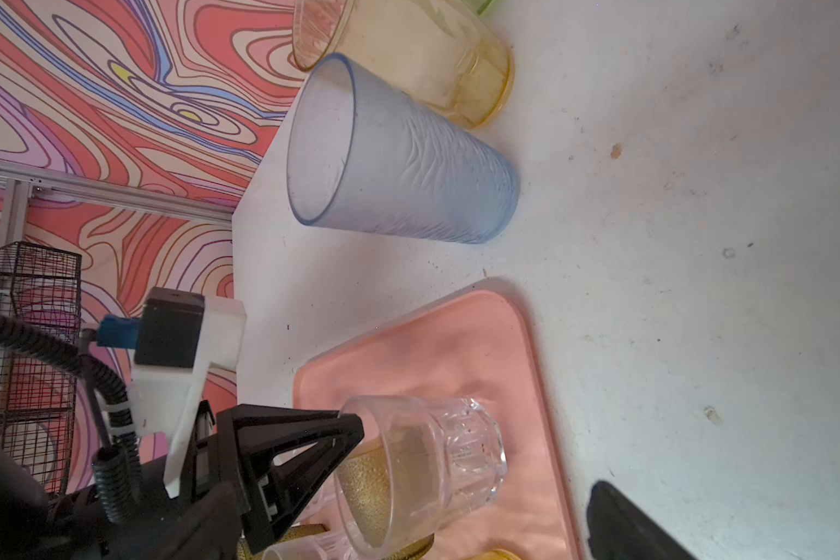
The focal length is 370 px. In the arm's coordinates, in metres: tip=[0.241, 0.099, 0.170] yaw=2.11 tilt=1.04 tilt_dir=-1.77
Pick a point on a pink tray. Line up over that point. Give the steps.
Pink tray: pixel (462, 348)
Spot straight below the gripper: (637, 425)
Error right in the picture ≈ -0.119 m
Error up in the picture ≈ 0.039 m
Picture right, in the arm's axes = (cos(yaw), sin(yaw)) = (cos(2.11), sin(2.11)) = (-0.513, 0.858)
Picture up, in the arm's axes = (-sin(yaw), cos(yaw)) = (-0.858, -0.513)
Move = error right × picture right + error up × picture up = -0.119 × (-0.513, 0.858) + 0.039 × (-0.858, -0.513) = (0.028, -0.122) m
Target = tip + move = (0.241, 0.099) + (0.028, -0.122) = (0.269, -0.023) m
Distance to move = √(0.028² + (-0.122)²) = 0.125 m
Already lined up (within 0.02 m)? 0.125 ≥ 0.02, so no
